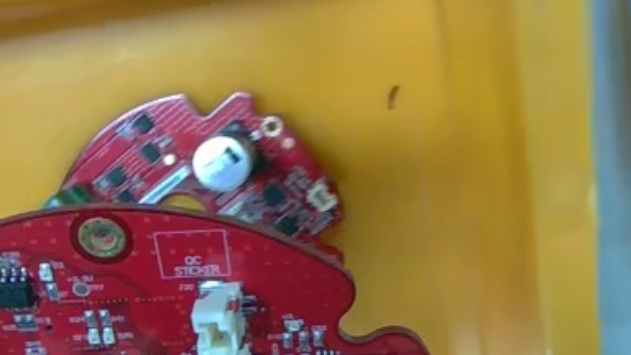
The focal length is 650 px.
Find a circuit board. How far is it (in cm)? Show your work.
Position in the image: (151, 153)
Opposite edges: (94, 138), (328, 176)
Size in pixels = sqrt((328 - 94)**2 + (176 - 138)**2) = 237 px
Real size ~ 7.3 cm
Depth = focal length * real size / size in pixels = 650 * 7.3 / 237 = 20.0 cm
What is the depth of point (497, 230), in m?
0.199
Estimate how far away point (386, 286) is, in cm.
22.6
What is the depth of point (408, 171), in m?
0.213
